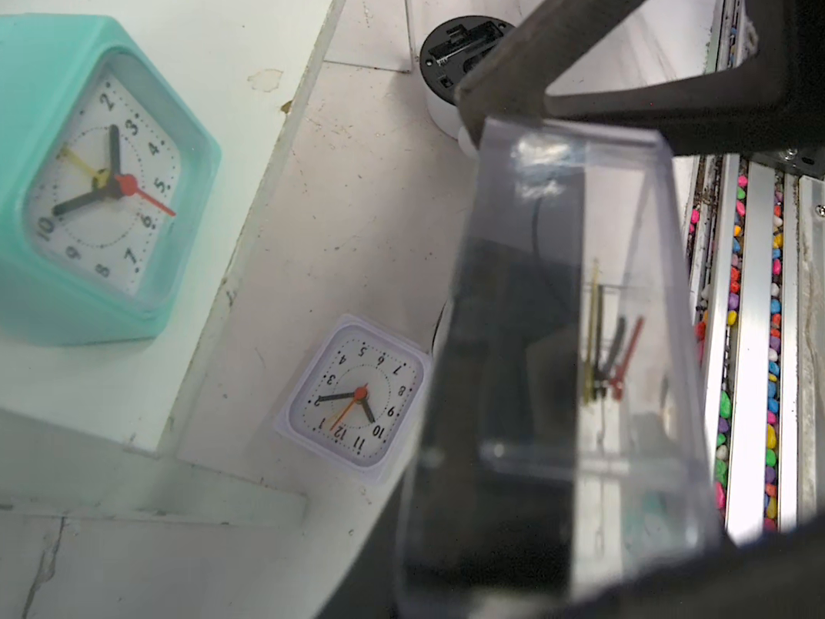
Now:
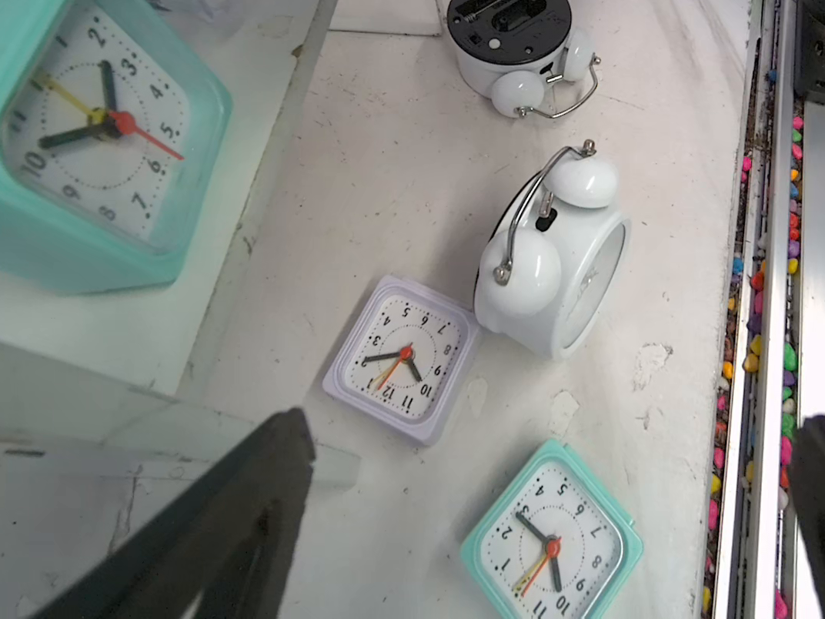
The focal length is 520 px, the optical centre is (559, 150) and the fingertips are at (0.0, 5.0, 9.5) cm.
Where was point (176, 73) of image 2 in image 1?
[173, 131]
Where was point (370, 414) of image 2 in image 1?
[320, 455]
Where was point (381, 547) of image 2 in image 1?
[322, 591]
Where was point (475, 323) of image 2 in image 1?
[431, 365]
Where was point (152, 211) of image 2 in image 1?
[141, 265]
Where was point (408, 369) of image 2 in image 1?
[361, 410]
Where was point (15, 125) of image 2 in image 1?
[34, 194]
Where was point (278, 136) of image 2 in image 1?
[263, 190]
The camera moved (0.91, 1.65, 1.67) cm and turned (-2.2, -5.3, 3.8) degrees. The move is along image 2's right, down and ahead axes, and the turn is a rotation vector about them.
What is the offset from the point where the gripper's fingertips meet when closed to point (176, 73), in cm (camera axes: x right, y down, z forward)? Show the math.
Match in image 1: (173, 131)
Lens distortion: small
Without the rotation = (173, 131) rotated by (2.2, 5.3, -3.8) degrees = (242, 135)
Shift in x = 242 − 176 = 66 px
Pixels from centre = 242 − 559 = -317 px
Depth = (focal length × move right − pixels from centre × move ahead) / shift = (520 × 0.91 − (-317) × 1.67) / 66 = (473.2 − (-529.39)) / 66 = 1002.59 / 66 = 15.2 cm
Right of the camera ≈ -11.2 cm
Down from the camera ≈ -2.1 cm
Offset = (right, down, depth) − fingertips = (-11.2, -2.1, 15.2) − (0.0, 5.0, 9.5) = (-11.2, -7.1, 5.7) cm
Between the fingers? no
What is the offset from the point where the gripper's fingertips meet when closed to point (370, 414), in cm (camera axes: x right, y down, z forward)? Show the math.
Match in image 1: (320, 455)
Lens distortion: small
Without the rotation = (320, 455) rotated by (2.2, 5.3, -3.8) degrees = (399, 431)
Shift in x = 399 − 370 = 29 px
Pixels from centre = 399 − 559 = -160 px
Depth = (focal length × move right − pixels from centre × move ahead) / shift = (520 × 0.91 − (-160) × 1.67) / 29 = (473.2 − (-267.2)) / 29 = 740.4 / 29 = 25.5 cm
Right of the camera ≈ -9.3 cm
Down from the camera ≈ 12.1 cm
Offset = (right, down, depth) − fingertips = (-9.3, 12.1, 25.5) − (0.0, 5.0, 9.5) = (-9.3, 7.1, 16.0) cm
Between the fingers? no
